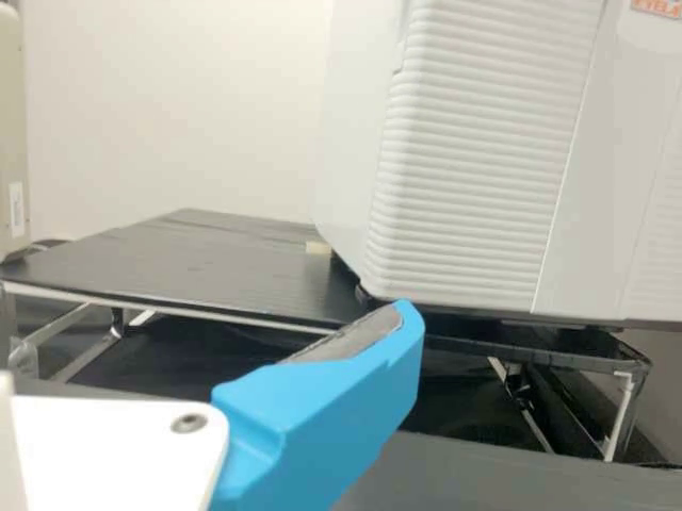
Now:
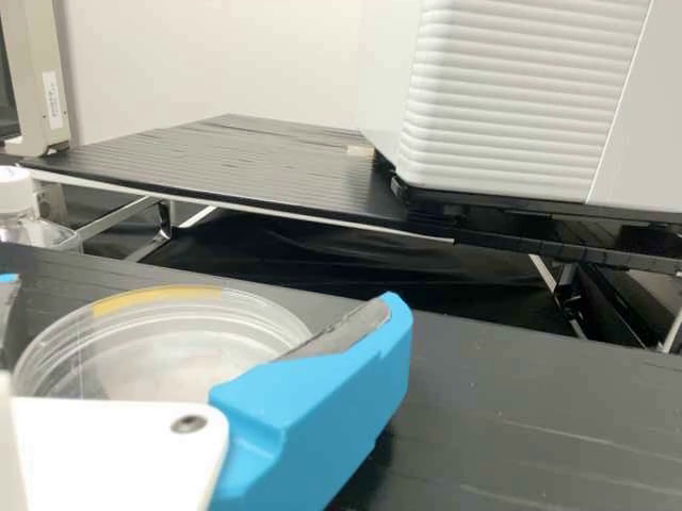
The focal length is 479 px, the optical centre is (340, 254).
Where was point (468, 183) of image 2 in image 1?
[426, 296]
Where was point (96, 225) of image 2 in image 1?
[45, 331]
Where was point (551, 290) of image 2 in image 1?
[502, 379]
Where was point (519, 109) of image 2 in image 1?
[467, 232]
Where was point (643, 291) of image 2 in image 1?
[586, 383]
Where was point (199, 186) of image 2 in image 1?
[165, 294]
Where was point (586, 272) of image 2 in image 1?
[534, 367]
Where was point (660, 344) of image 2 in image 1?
[607, 438]
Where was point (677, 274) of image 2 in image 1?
[614, 373]
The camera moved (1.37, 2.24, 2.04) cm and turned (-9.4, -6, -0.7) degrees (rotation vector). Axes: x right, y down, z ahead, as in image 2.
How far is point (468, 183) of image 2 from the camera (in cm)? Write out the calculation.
In image 1: (426, 296)
Lens distortion: small
Without the rotation = (426, 296) rotated by (9.4, 6, 0.7) degrees = (479, 219)
Disparity in y = 219 - 183 = 36 px
Pixels from centre = 219 - 254 = -35 px
Depth = (focal length * move down - pixels from centre * move ahead) / disparity = (479 * 2.24 - (-35) * 2.04) / 36 = (1072.96 - (-71.4)) / 36 = 1144.36 / 36 = 31.8 cm
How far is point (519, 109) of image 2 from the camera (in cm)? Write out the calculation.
In image 1: (467, 232)
Lens distortion: small
Without the rotation = (467, 232) rotated by (9.4, 6, 0.7) degrees = (527, 152)
Disparity in y = 152 - 109 = 43 px
Pixels from centre = 152 - 254 = -102 px
Depth = (focal length * move down - pixels from centre * move ahead) / disparity = (479 * 2.24 - (-102) * 2.04) / 43 = (1072.96 - (-208.08)) / 43 = 1281.04 / 43 = 29.8 cm
